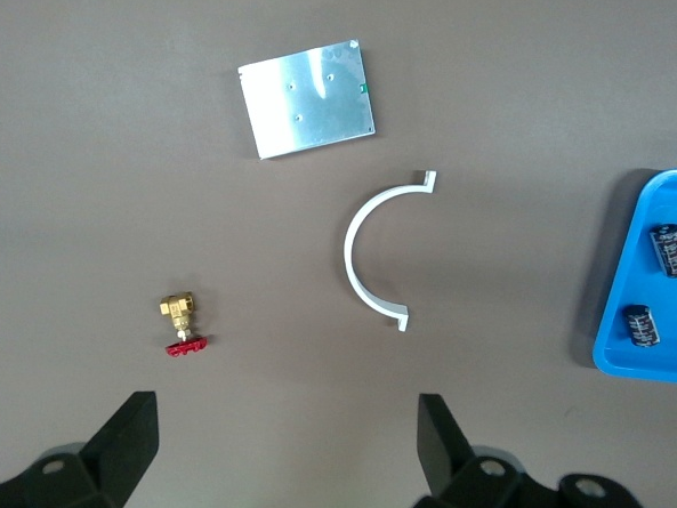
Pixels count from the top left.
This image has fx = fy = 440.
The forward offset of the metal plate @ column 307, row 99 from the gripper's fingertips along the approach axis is 0.326 metres.
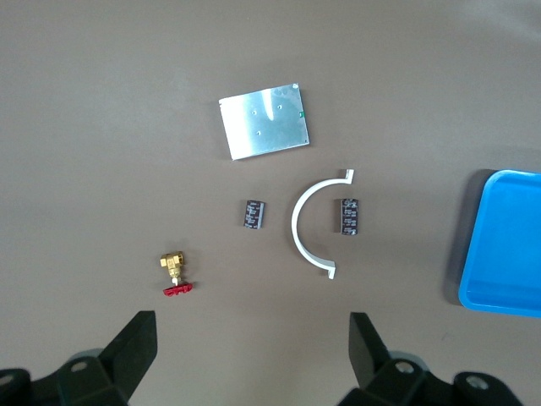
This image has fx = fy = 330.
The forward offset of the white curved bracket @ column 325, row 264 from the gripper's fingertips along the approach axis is 0.423 metres.
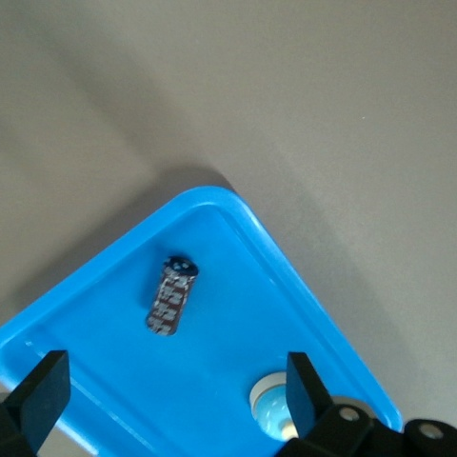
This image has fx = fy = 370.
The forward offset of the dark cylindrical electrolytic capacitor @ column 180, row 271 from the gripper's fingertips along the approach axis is 0.124 metres.
